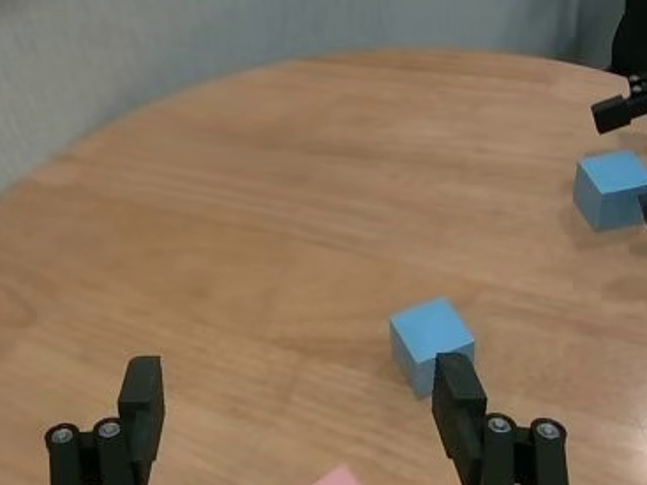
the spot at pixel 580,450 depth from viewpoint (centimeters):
32.2
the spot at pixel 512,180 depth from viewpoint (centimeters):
44.5
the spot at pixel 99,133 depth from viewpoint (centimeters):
54.0
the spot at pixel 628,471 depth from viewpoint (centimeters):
31.3
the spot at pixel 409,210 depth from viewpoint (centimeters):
43.7
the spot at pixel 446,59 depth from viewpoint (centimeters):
55.0
